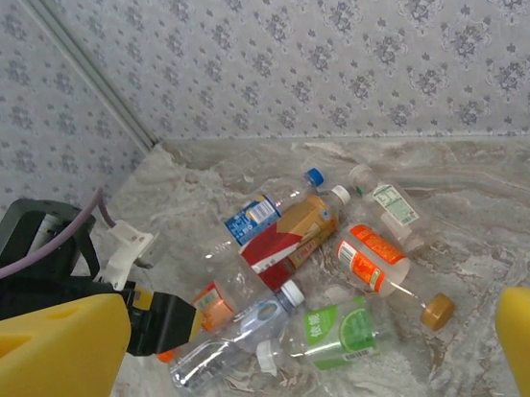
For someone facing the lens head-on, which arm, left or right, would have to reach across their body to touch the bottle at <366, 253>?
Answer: right
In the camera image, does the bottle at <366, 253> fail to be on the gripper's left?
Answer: yes
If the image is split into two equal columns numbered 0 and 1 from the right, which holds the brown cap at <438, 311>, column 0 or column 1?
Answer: column 0
